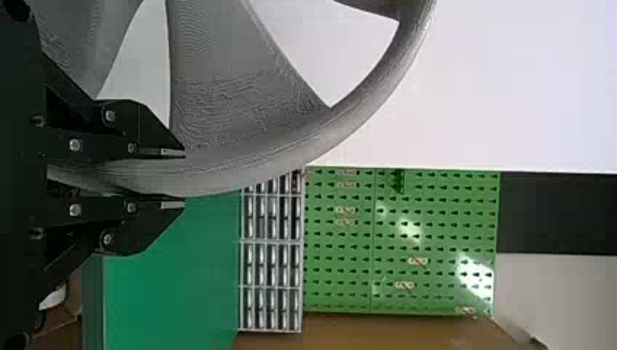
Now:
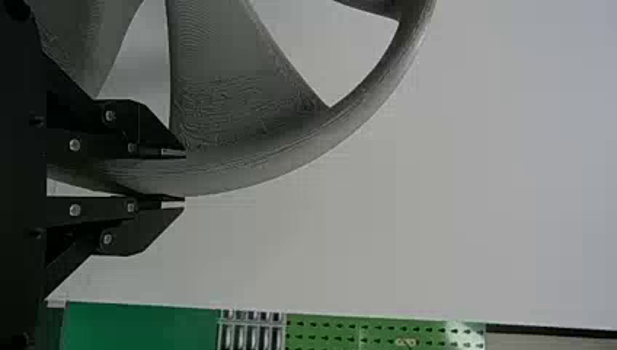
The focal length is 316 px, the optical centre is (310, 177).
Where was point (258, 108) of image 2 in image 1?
moved
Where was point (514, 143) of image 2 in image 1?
out of view
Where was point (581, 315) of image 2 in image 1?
[591, 160]
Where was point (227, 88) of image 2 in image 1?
moved
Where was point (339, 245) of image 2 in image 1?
hidden
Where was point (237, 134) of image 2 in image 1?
moved
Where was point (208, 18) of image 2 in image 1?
moved
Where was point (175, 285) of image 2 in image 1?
hidden
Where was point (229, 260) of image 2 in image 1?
hidden
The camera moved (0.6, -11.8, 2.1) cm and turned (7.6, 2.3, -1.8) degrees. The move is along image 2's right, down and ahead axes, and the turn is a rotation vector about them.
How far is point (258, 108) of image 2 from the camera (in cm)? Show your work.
Same point in image 1: it moved, so can't triangulate
Depth by eye: about 15.2 cm
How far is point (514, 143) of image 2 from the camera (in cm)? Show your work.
Same point in image 1: out of view, so can't triangulate
Depth by eye: about 37.4 cm
